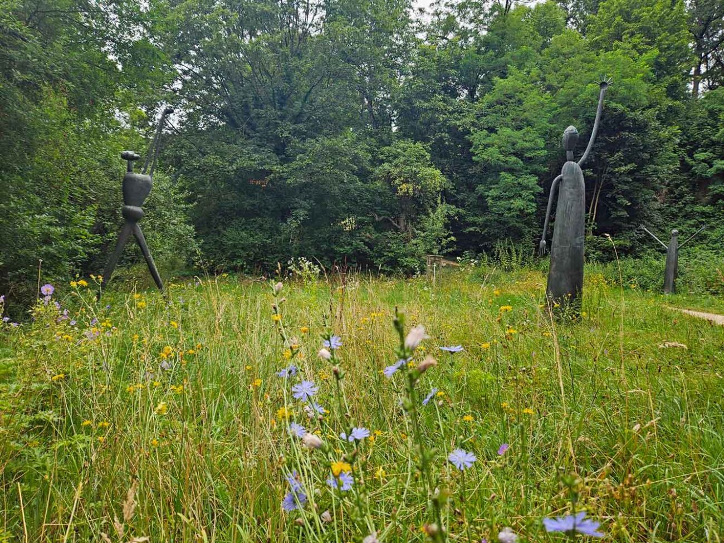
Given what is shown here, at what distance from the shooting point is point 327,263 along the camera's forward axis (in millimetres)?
12320

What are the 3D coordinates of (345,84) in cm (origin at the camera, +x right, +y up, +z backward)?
(-53, 600, -1176)

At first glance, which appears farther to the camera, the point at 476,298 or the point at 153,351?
the point at 476,298

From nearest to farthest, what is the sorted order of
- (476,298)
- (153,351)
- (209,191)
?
(153,351), (476,298), (209,191)

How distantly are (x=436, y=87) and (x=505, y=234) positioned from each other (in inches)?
239

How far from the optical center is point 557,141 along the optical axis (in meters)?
13.1

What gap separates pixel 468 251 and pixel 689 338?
412 inches

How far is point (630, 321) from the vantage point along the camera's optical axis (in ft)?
12.0

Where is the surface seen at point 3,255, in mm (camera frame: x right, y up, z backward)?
(-3488, 152, -3562)

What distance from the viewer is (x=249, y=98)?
1187cm

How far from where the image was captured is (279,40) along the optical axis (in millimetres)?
11539

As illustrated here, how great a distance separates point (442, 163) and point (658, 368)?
43.5ft

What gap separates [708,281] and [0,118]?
34.8ft

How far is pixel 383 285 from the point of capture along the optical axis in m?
5.19

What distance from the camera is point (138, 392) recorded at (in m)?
1.26

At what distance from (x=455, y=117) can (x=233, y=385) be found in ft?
45.8

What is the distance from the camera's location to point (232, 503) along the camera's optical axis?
1062 millimetres

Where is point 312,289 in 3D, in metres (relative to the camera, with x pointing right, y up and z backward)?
(-0.52, -0.19, -3.88)

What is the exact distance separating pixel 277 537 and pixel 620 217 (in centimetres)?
1537

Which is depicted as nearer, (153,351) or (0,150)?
(153,351)

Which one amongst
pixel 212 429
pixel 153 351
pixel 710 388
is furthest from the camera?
pixel 153 351

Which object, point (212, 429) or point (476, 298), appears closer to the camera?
point (212, 429)

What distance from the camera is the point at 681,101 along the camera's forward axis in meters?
14.0
